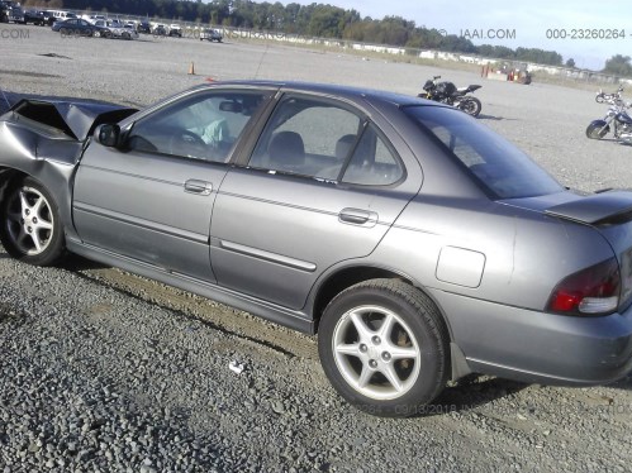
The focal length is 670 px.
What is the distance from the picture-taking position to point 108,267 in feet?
17.4

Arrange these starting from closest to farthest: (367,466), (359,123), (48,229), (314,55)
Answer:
(367,466), (359,123), (48,229), (314,55)

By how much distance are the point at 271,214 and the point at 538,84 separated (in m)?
58.2

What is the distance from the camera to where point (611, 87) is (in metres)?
58.8

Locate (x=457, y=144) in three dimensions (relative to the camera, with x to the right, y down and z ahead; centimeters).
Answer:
(79, -51, 378)

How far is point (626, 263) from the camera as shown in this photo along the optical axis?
333 centimetres

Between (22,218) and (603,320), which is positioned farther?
(22,218)

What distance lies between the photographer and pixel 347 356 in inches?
143

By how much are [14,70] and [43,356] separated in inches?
716

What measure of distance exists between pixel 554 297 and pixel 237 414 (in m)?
1.64

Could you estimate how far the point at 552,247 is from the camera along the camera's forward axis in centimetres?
309

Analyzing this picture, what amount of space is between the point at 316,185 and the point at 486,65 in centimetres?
6241

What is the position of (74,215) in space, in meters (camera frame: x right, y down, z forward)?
(-1.72, -0.15, 4.67)

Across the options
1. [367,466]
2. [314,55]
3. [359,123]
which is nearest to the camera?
[367,466]

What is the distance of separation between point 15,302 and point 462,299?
292cm

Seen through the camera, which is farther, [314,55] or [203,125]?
[314,55]

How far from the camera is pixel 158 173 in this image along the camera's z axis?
427 centimetres

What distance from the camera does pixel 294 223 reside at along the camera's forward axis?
369 cm

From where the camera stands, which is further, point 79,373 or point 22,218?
point 22,218

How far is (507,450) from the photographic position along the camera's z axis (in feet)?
10.9

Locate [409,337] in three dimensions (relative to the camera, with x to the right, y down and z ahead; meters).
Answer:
(0.48, 0.52, 3.41)

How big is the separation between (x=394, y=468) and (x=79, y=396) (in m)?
1.61

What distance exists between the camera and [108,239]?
14.9 ft
